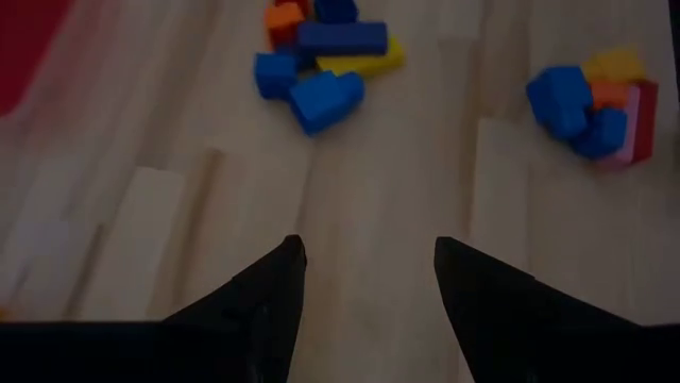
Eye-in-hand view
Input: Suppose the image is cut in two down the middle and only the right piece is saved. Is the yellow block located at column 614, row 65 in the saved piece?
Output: yes
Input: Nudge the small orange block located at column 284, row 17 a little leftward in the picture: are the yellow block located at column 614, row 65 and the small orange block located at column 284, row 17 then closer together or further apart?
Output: further apart
